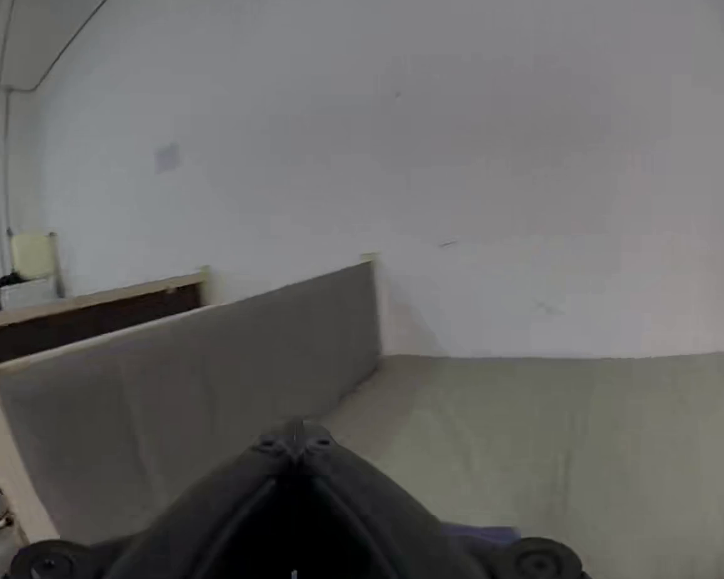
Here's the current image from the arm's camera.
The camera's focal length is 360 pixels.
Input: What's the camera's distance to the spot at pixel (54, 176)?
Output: 249.1 cm
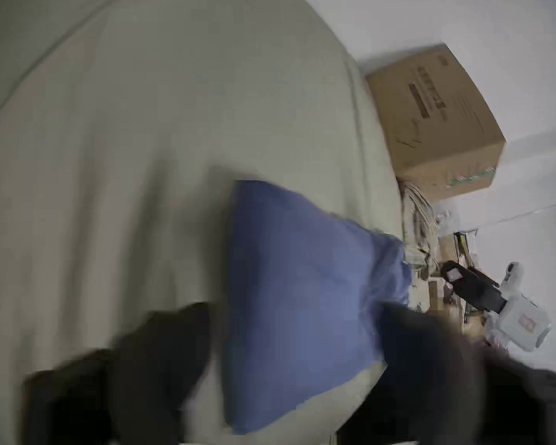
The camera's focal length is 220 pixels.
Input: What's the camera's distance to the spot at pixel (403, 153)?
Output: 77.6 cm
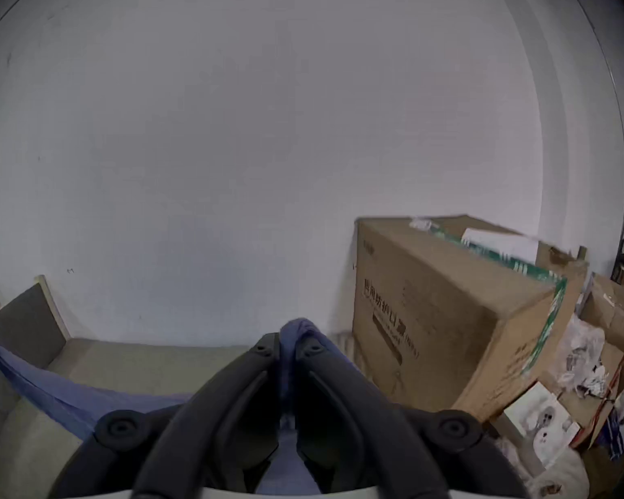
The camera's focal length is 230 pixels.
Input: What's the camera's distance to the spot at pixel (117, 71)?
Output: 45.7 cm
